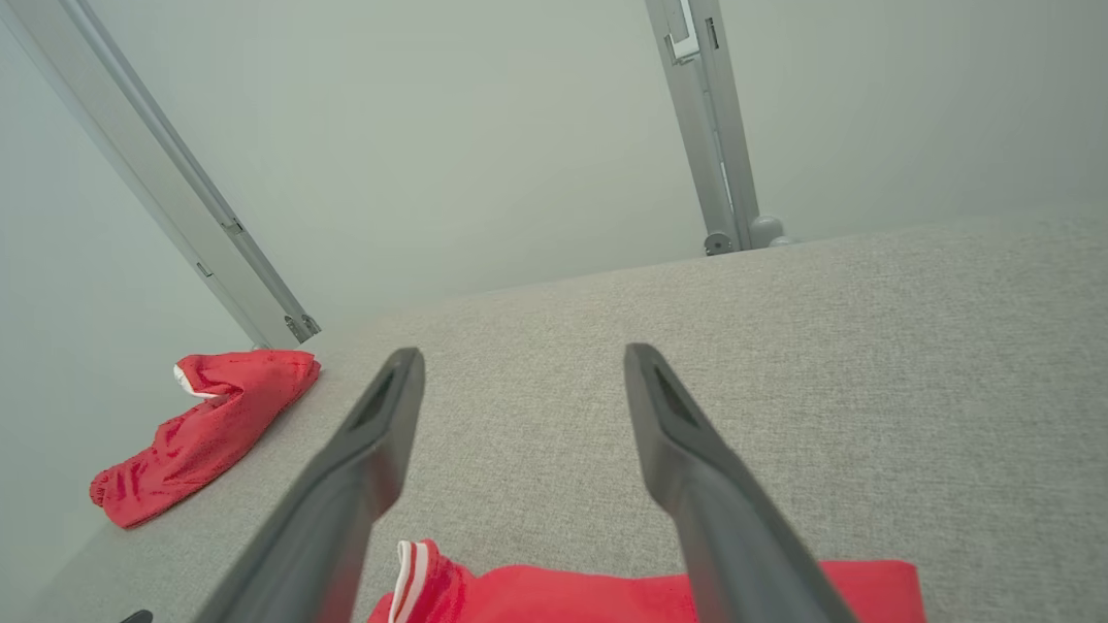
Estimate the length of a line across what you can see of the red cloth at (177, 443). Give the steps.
Physical span ≈ 21.3 cm
Opposite edges: (108, 515), (268, 350)
Span in pixels = sqrt((268 - 108)^2 + (515 - 350)^2) = 230 px
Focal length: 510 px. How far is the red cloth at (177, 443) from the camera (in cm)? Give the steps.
Depth = focal length * physical span / span in pixels = 510 * 21.3 / 230 = 47.2 cm
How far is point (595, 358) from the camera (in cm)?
35.1
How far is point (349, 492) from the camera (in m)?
0.074
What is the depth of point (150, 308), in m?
0.984
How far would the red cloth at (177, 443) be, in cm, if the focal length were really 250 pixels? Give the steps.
Depth = focal length * physical span / span in pixels = 250 * 21.3 / 230 = 23.2 cm
